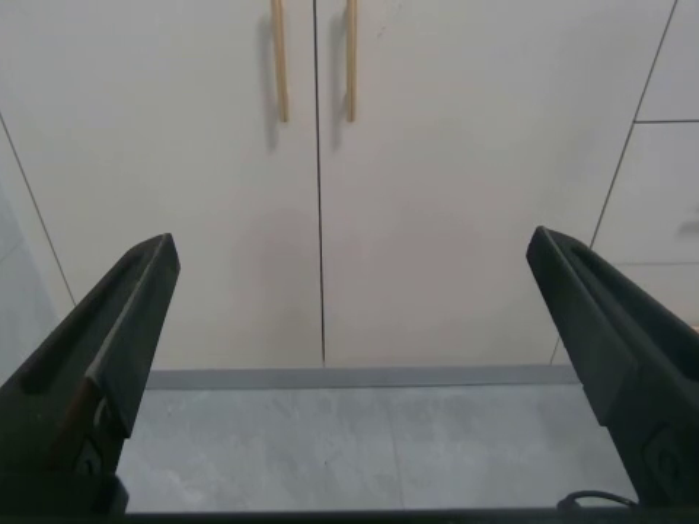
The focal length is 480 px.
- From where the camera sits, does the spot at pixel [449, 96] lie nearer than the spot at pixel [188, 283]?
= yes
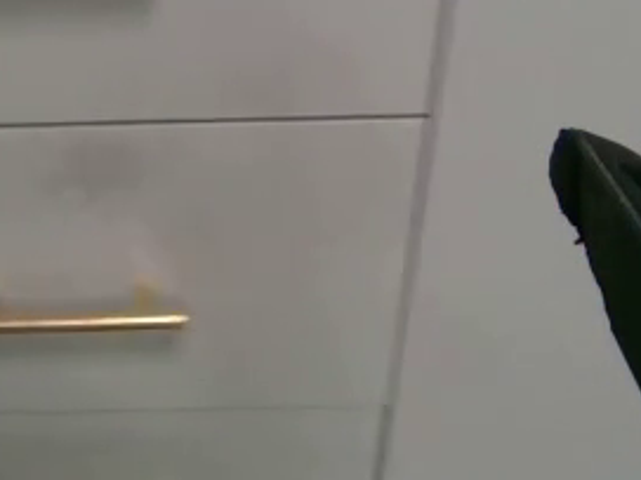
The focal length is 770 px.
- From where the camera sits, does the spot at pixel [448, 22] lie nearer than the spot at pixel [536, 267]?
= yes
